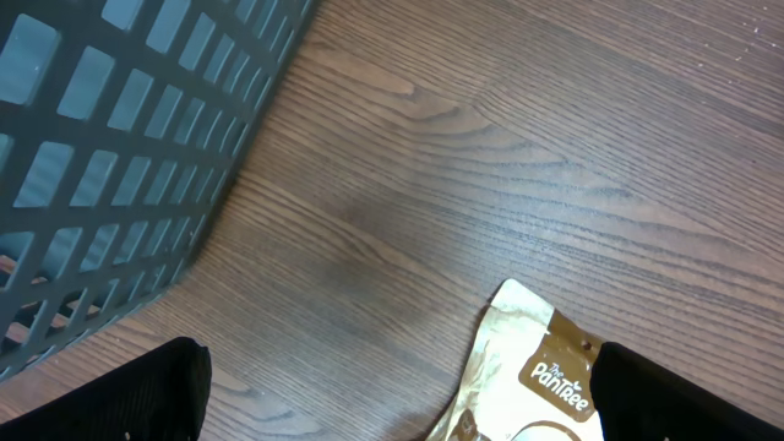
hmm, the packet @ [521, 402]... left of my hand or right?
Answer: right
Need the vertical delta between the gripper's pointing axis and the packet @ [521, 402] in tool coordinates. Use cm. Positive means down.
Answer: +17.9
How far does the arm still need to advance before the fingertips are even with the packet @ [521, 402] in cm?
Answer: 13.5
